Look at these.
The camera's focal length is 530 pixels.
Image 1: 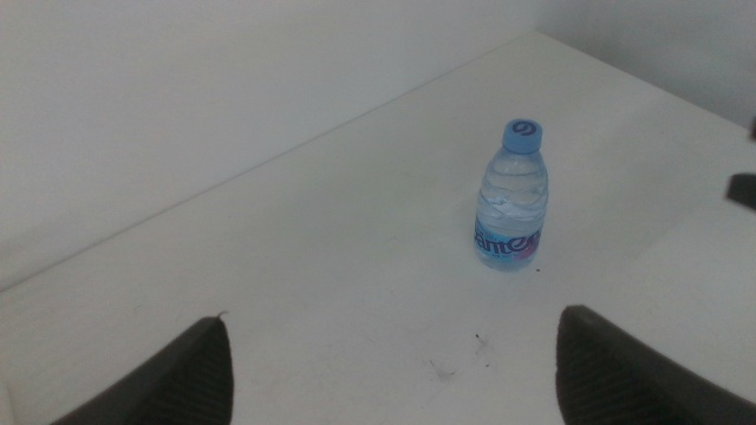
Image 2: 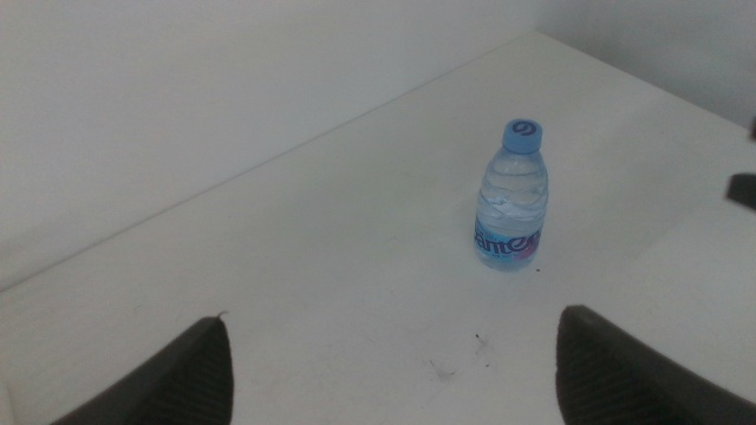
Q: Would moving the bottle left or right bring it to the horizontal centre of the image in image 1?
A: Left.
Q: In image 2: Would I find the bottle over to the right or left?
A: Right.
